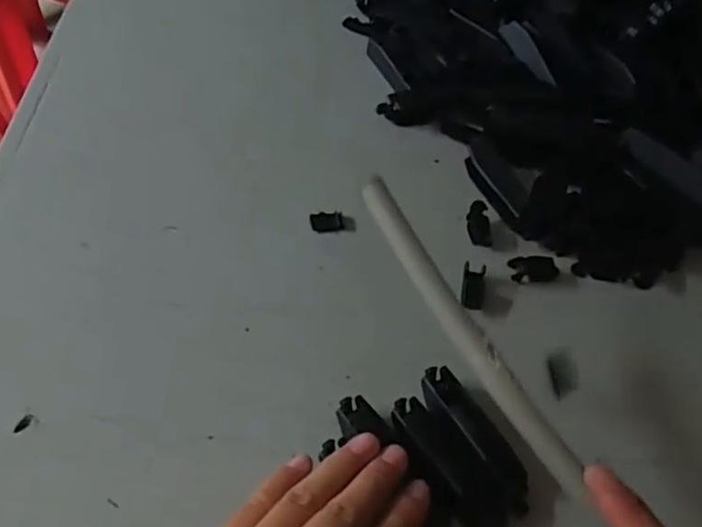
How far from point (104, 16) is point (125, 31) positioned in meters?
0.021

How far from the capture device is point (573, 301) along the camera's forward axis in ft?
1.240

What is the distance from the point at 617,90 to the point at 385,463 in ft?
1.075

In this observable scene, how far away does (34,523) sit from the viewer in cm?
28.4

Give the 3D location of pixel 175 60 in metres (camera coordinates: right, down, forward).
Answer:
(-0.128, -0.149, 0.461)

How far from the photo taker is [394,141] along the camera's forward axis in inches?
17.09

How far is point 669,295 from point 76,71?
1.342 feet

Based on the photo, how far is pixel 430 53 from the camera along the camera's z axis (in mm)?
474

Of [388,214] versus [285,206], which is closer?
[388,214]

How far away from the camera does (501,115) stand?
44.6 cm

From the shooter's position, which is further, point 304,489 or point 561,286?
point 561,286

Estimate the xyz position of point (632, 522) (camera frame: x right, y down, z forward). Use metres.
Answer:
(0.098, 0.091, 0.228)

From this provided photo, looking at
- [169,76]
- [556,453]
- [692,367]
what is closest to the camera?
[556,453]

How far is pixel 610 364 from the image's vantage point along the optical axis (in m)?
0.356

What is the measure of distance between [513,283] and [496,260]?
1.6 cm

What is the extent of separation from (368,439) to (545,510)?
0.091 meters

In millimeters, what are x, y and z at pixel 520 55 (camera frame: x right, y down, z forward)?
(127, -156, 486)

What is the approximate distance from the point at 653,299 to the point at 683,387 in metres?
0.055

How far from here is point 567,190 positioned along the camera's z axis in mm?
414

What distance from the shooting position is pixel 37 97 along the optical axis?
415 mm

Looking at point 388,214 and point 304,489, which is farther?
point 388,214

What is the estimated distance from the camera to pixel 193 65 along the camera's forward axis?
1.514 feet

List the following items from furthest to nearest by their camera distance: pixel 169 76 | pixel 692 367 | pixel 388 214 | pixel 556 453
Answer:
pixel 169 76, pixel 692 367, pixel 388 214, pixel 556 453
